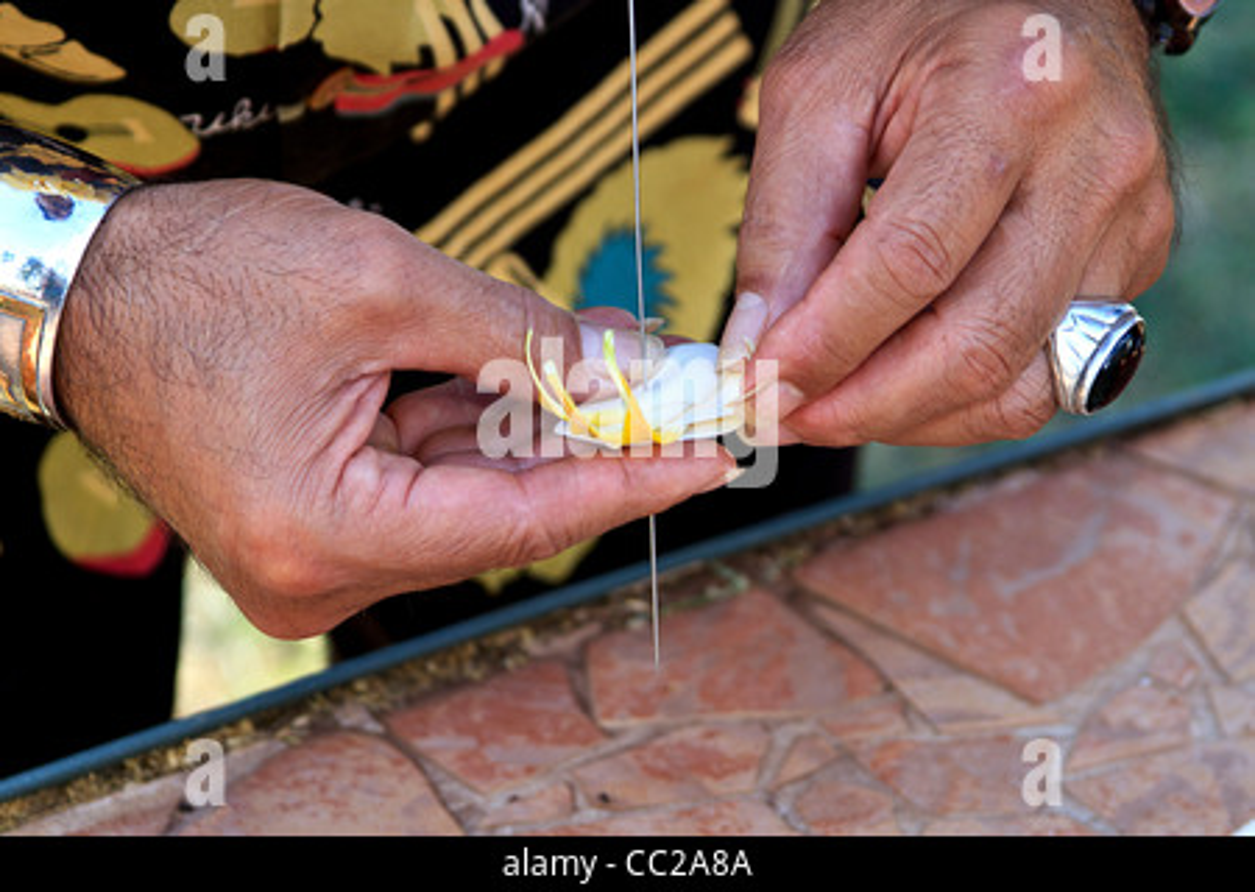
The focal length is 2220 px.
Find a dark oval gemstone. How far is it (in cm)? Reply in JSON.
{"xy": [1116, 369], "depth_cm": 39.1}
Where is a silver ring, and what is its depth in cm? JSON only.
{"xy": [1094, 355], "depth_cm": 38.8}
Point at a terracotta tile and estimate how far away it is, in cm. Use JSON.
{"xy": [1033, 570], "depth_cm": 51.2}
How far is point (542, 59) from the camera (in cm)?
45.9
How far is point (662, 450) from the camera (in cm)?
37.9
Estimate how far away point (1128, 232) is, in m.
0.402
